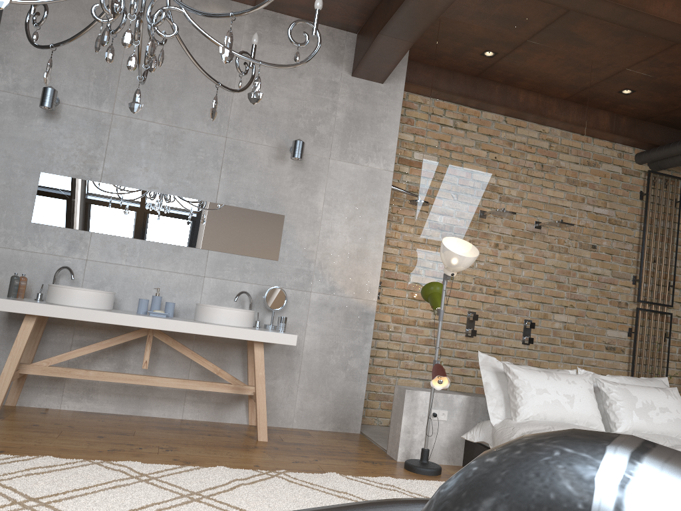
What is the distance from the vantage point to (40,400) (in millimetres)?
4256

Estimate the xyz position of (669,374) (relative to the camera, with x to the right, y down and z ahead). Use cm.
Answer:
(279, 101, 500)

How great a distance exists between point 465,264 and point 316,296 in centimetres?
144

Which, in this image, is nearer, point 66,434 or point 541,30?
point 66,434

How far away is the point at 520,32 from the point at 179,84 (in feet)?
8.99

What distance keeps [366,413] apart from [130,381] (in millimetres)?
2163

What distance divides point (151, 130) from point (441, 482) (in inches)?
130

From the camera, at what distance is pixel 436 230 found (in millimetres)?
4496

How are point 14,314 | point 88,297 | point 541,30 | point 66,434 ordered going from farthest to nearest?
point 541,30 > point 14,314 > point 88,297 > point 66,434

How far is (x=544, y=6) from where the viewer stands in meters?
4.30

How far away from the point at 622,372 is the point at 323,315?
8.24 feet

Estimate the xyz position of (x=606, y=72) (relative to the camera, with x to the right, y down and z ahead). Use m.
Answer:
(2.26, -1.55, 5.01)

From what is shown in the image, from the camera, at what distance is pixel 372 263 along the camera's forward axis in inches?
197

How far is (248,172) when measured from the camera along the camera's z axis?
4767mm

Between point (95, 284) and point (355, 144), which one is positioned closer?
point (95, 284)

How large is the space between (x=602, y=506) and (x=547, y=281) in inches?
182

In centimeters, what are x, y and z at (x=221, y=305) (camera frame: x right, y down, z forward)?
(-94, 40, 464)

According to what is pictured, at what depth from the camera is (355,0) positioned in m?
4.56

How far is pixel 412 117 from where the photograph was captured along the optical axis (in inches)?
223

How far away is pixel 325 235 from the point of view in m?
4.91

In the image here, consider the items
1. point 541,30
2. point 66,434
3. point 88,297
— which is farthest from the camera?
point 541,30

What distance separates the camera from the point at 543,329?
15.4 ft

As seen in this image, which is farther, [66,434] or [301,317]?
[301,317]
